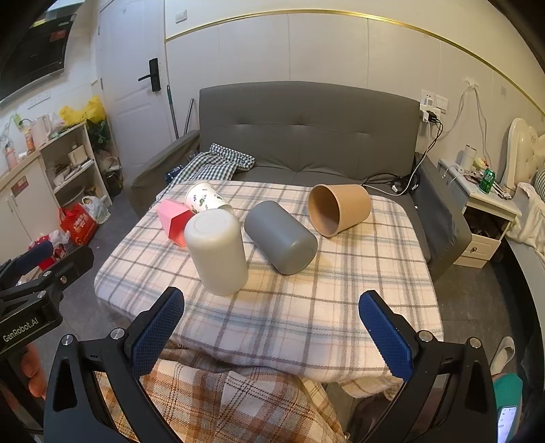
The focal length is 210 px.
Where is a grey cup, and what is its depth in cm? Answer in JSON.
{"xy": [290, 246], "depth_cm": 26.2}
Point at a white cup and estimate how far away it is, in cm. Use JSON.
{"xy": [201, 197], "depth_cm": 36.2}
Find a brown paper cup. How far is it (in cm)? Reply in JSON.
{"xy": [354, 203], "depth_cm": 32.3}
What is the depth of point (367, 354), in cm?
19.8
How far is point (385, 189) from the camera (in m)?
0.86
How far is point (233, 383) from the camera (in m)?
0.14
